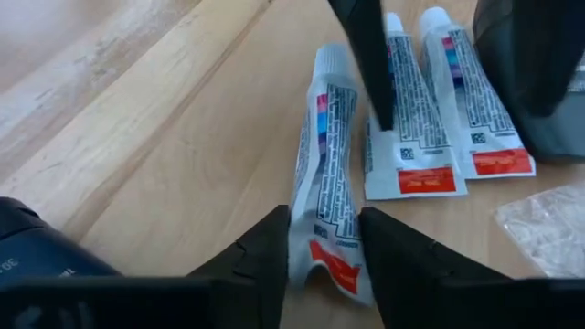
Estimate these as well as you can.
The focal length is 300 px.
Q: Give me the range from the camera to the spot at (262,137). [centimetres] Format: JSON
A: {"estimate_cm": 12}
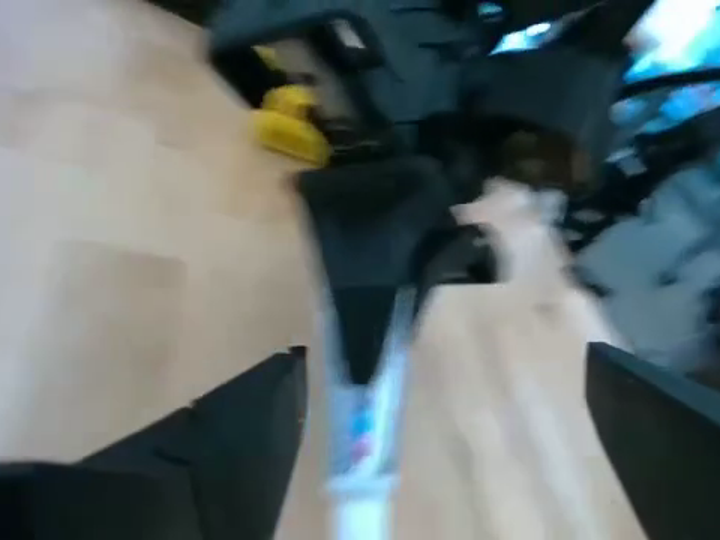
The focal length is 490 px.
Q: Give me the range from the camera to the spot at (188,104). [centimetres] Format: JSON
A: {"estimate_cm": 33}
